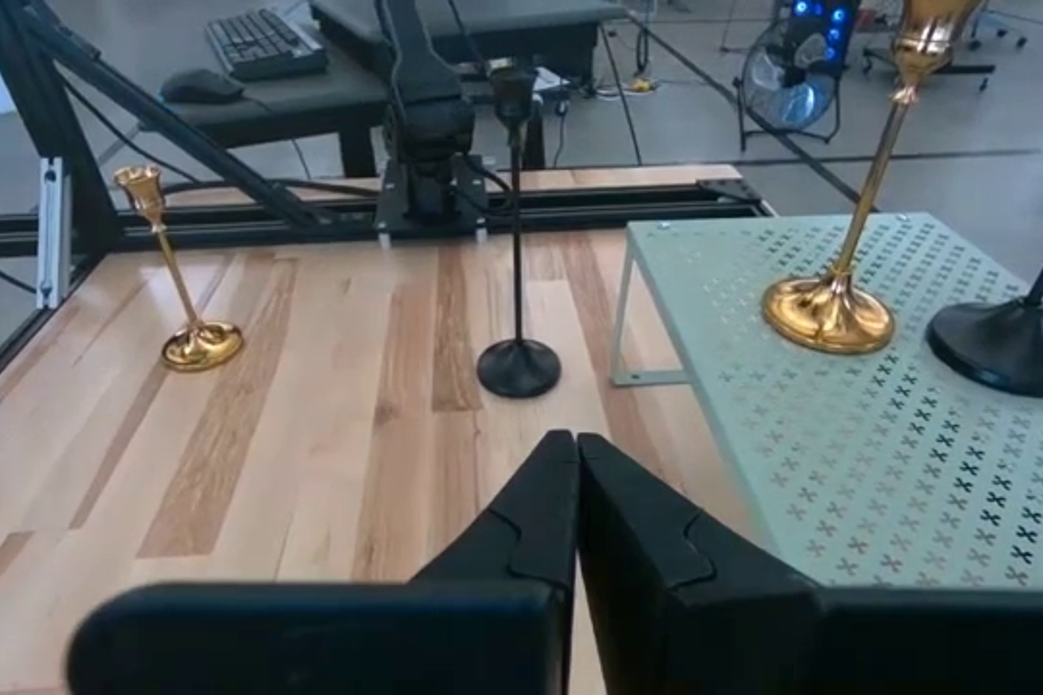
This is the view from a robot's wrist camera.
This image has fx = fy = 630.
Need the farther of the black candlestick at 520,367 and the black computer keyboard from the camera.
the black computer keyboard
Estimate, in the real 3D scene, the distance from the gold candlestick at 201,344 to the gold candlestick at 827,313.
0.476 m
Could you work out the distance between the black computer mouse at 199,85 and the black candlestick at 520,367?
0.688 m
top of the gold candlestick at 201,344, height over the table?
0.156 m
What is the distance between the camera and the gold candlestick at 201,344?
0.530 m
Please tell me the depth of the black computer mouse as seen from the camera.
0.864 m
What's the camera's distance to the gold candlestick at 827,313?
0.316 m
